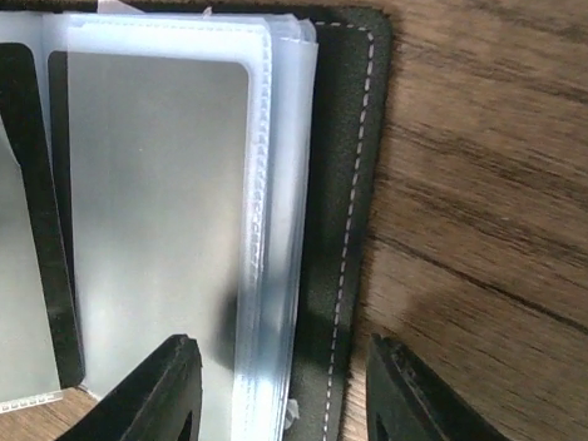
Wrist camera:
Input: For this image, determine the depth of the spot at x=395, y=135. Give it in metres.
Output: 0.093m
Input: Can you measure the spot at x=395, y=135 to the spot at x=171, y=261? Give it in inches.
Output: 2.1in
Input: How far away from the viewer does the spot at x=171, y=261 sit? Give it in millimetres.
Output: 104mm
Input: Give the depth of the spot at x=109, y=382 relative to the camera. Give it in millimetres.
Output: 130mm
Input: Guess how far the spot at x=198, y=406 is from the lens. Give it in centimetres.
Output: 9.8cm
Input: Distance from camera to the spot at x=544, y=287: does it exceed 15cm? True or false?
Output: False
